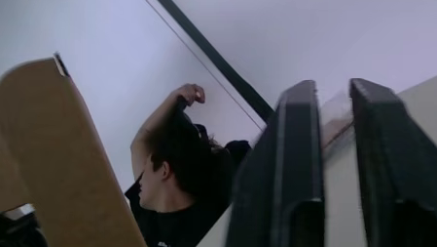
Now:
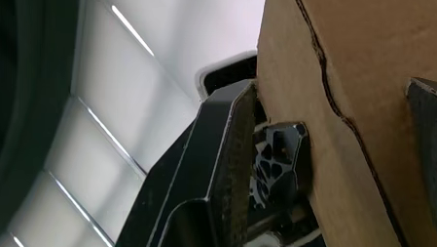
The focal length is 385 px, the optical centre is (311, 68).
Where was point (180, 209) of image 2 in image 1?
on the gripper
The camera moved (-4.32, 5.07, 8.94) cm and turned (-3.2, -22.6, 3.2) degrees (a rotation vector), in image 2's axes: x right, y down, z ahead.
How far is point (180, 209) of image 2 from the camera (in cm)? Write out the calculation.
Match in image 1: it moves with the camera, so can't triangulate
Depth by eye ≈ 6.1 cm
